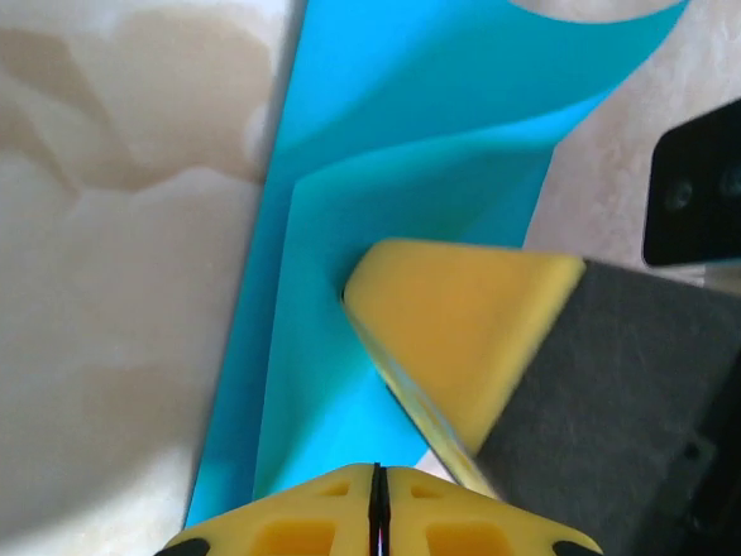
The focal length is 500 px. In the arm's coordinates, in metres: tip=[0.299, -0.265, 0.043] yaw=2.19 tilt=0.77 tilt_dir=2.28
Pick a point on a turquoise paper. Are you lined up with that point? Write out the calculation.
Turquoise paper: pixel (429, 110)
Going straight down, the gripper lands at: (300, 428)
Error right in the picture ≈ 0.036 m
Error up in the picture ≈ 0.066 m
Picture right, in the arm's axes = (cos(yaw), sin(yaw)) = (cos(2.19), sin(2.19)) = (-0.580, 0.814)
Picture up, in the arm's axes = (-sin(yaw), cos(yaw)) = (-0.814, -0.580)
Move = error right × picture right + error up × picture up = 0.036 × (-0.580, 0.814) + 0.066 × (-0.814, -0.580) = (-0.075, -0.009) m
New position = tip + move = (0.299, -0.265) + (-0.075, -0.009) = (0.224, -0.274) m
Distance to move = √((-0.075)² + (-0.009)²) = 0.076 m
Lined up (within 0.02 m)? 0.076 ≥ 0.02, so no
